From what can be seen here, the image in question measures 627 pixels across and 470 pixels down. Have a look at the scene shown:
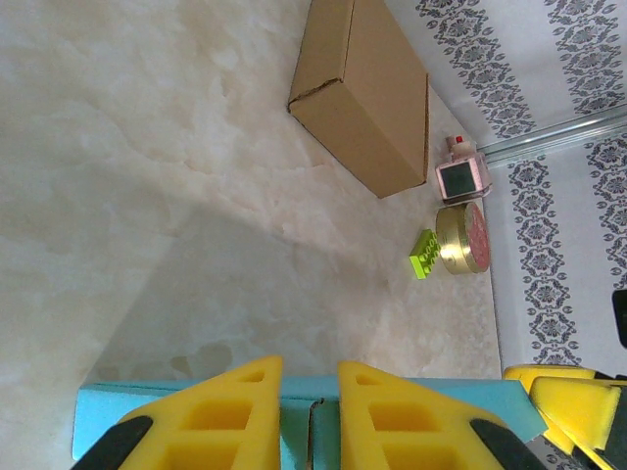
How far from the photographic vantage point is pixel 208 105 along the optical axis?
24.7cm

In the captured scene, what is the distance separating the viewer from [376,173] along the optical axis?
0.367 metres

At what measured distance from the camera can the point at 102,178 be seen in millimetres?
187

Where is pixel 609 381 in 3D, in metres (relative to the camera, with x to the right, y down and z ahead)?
(0.169, 0.080, 0.212)

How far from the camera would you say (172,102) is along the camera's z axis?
0.743 ft

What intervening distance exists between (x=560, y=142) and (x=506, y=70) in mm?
226

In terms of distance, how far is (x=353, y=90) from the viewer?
29.1 centimetres

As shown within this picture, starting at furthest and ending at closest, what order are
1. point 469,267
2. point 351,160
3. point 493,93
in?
point 493,93
point 469,267
point 351,160

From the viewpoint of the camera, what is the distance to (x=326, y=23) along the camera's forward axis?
0.326 metres

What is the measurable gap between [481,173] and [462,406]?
0.521m

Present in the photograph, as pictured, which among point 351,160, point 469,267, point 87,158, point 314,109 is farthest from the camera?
point 469,267

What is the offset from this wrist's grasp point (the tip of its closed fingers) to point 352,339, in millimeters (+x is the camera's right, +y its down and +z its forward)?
(37, 51, 231)

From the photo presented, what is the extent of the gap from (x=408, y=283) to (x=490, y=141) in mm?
513

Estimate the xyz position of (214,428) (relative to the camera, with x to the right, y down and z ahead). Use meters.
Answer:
(-0.018, 0.036, 0.073)

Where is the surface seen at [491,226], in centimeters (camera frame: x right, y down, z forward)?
(37.6, -2.4, 78.3)

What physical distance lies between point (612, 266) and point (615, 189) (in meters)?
0.138

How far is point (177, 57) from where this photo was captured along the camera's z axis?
0.771ft

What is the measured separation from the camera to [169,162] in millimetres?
218

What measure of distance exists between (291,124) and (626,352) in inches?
25.35

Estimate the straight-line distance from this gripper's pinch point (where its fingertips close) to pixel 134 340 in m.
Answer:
0.126

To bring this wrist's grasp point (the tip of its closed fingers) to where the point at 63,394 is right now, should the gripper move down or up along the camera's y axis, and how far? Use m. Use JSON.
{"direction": "down", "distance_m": 0.031}

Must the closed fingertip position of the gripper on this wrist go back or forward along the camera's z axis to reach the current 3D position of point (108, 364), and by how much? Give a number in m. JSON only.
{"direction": "forward", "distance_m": 0.081}

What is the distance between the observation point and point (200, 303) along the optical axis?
8.57 inches

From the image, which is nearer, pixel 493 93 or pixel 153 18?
pixel 153 18

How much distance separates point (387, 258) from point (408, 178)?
3.32 inches

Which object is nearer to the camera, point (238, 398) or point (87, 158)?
point (238, 398)

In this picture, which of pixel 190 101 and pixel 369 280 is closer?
pixel 190 101
